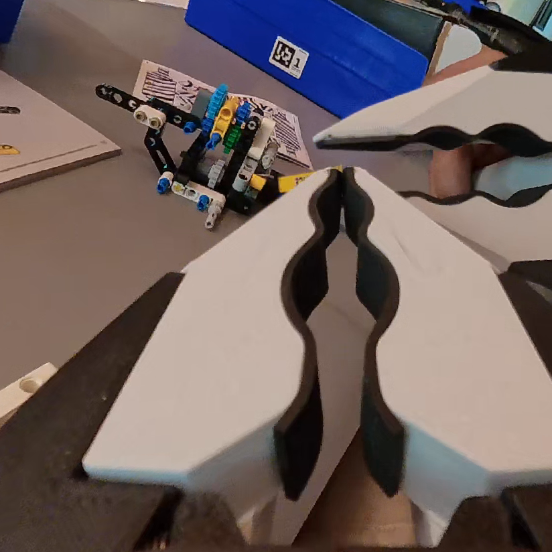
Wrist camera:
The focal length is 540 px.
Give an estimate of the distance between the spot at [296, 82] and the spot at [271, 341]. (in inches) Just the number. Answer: 21.3
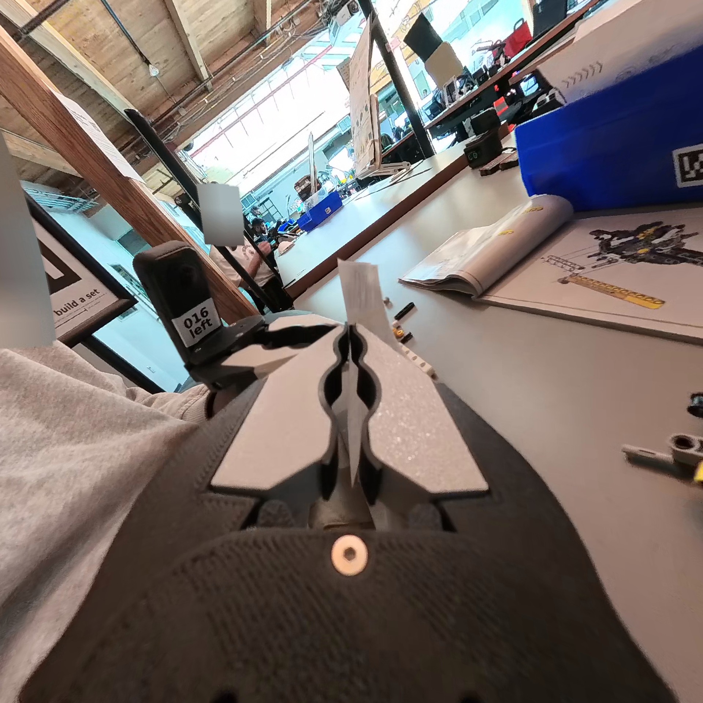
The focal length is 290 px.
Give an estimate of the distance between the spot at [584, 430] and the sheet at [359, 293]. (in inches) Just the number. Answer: 5.3
